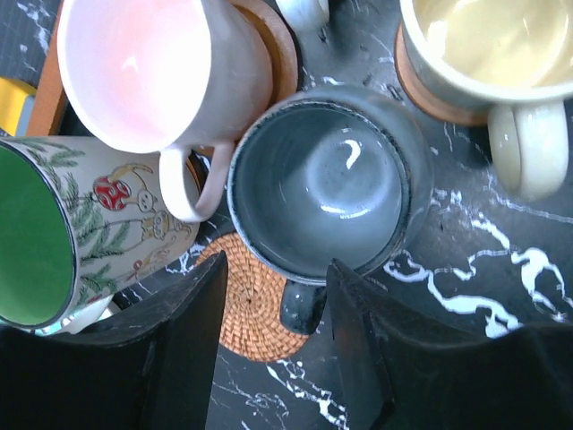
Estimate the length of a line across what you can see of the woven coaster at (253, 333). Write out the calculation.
Physical span ≈ 10.7 cm
Opposite edges: (223, 235), (271, 360)
Span in pixels = √((271 - 223)² + (360 - 235)²) = 134 px
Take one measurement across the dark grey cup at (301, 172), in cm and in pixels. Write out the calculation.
Physical span ≈ 8.0 cm
Opposite edges: (255, 123), (385, 260)
Span in pixels = √((385 - 255)² + (260 - 123)²) = 189 px
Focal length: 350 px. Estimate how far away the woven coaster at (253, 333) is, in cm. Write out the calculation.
Depth = focal length · physical span / span in pixels = 350 · 10.7 / 134 = 27.9 cm
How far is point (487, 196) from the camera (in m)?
0.207
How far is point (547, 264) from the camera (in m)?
0.204
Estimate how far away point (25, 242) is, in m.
0.227
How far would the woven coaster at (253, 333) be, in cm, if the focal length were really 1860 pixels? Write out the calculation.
Depth = focal length · physical span / span in pixels = 1860 · 10.7 / 134 = 148.5 cm
